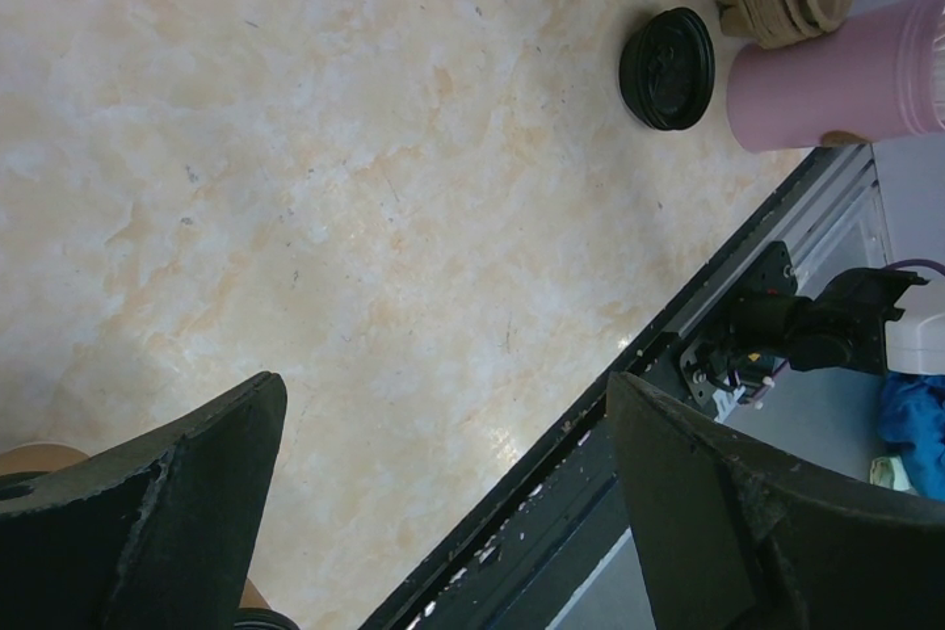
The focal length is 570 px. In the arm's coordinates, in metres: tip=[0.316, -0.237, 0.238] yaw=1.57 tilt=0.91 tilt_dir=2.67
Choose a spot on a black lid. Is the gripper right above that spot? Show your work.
Black lid: at (668, 68)
Going straight down, the gripper lands at: (260, 319)
Offset right in the picture ≈ 0.326 m
Offset up in the picture ≈ 0.193 m
Picture right, in the arm's axes = (cos(yaw), sin(yaw)) = (cos(1.57), sin(1.57)) = (0.001, 1.000)
Picture up, in the arm's axes = (-sin(yaw), cos(yaw)) = (-1.000, 0.001)
Move = offset right * picture right + offset up * picture up = 0.326 * (0.001, 1.000) + 0.193 * (-1.000, 0.001) = (-0.193, 0.326) m
Target = tip + move = (0.316, -0.237) + (-0.193, 0.326) = (0.123, 0.089) m
Length of the move = sqrt((-0.193)^2 + 0.326^2) = 0.379 m
Lined up (within 0.02 m)? 0.379 >= 0.02, so no
